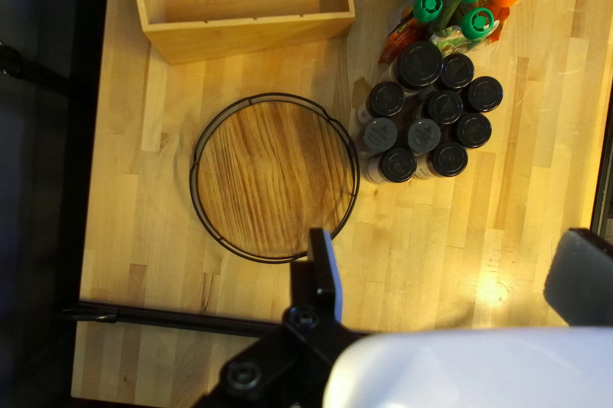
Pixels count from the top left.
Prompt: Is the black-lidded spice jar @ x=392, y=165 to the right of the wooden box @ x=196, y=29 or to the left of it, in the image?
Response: right

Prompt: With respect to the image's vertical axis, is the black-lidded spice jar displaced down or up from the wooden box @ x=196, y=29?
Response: down

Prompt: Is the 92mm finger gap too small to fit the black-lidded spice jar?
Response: no

